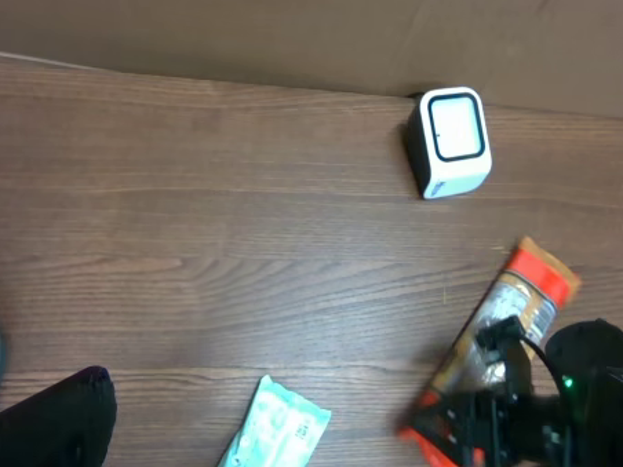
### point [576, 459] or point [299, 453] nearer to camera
point [576, 459]

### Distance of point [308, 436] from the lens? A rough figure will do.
~18 inches

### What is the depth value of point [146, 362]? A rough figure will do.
~19 inches

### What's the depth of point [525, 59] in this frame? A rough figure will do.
~23 inches

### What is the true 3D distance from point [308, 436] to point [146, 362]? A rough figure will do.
~7 inches

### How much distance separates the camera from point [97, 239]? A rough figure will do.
~21 inches

